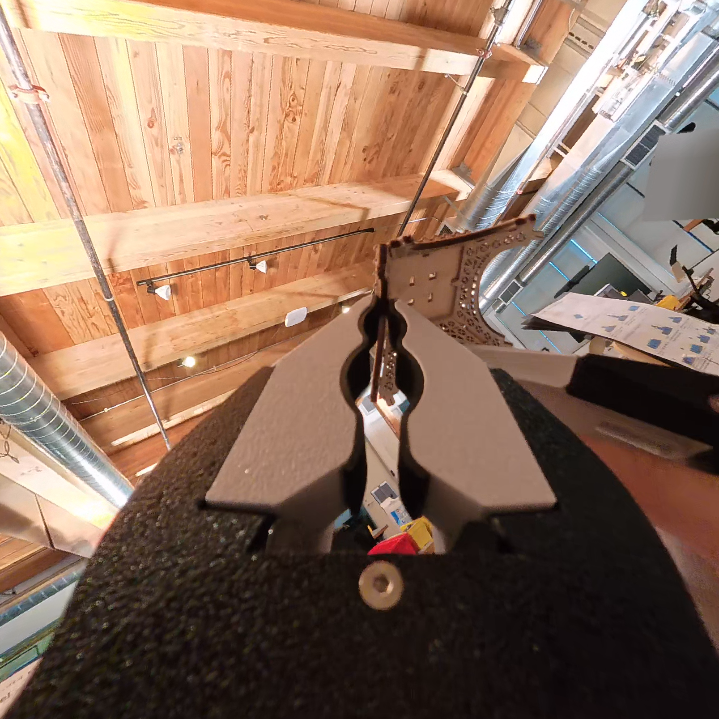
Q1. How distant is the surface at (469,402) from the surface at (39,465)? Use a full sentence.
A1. Measured in 3D, the distance from the surface at (39,465) to the surface at (469,402) is 4.21 meters.

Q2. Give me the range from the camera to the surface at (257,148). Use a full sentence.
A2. The picture puts the surface at (257,148) at a depth of 2.54 meters.

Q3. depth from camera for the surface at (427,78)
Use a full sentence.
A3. The range from the camera to the surface at (427,78) is 2.79 meters.

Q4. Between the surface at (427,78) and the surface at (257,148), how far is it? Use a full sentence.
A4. In the real scene, the surface at (257,148) and the surface at (427,78) are separated by 1.54 meters, point to point.

